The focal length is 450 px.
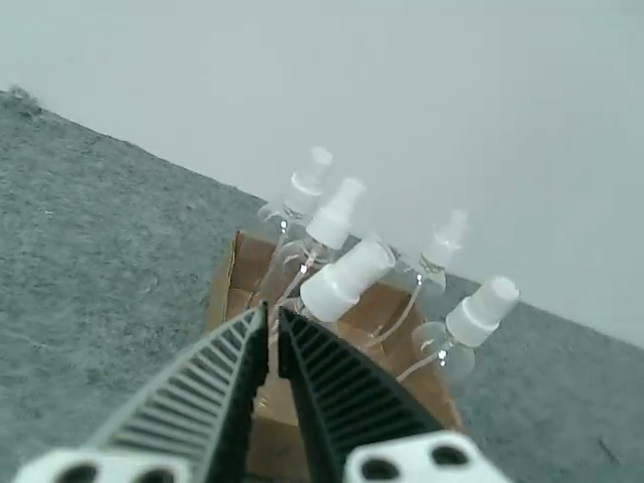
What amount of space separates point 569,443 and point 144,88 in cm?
49.2

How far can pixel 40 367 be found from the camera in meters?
0.237

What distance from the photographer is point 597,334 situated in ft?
1.947

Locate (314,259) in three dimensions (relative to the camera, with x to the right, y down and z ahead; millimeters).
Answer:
(-4, 9, 257)

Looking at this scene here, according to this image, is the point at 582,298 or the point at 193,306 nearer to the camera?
the point at 193,306

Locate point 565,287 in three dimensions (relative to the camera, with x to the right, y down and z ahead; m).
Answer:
(0.320, 0.057, 0.600)

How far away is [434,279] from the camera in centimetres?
33.2

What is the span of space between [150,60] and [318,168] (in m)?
0.244

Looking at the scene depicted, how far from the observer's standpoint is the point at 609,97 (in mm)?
454

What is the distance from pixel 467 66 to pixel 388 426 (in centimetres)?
42.1

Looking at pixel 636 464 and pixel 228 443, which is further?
pixel 636 464

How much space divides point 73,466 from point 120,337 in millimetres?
223

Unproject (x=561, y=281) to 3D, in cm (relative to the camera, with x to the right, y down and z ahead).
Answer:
(31.3, 4.9, 59.4)

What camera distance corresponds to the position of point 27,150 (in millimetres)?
373

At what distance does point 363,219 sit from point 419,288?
19.3cm

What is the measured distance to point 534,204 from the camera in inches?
20.56

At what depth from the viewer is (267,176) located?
1.590 feet

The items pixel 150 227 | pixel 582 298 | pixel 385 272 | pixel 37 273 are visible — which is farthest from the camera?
pixel 582 298

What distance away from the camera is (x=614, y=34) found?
42.1cm

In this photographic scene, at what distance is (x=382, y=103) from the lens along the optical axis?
0.448 m

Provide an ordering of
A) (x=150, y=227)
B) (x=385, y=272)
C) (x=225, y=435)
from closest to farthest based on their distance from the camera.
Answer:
(x=225, y=435)
(x=385, y=272)
(x=150, y=227)

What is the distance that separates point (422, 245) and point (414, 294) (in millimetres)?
204

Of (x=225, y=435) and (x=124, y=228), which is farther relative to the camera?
(x=124, y=228)
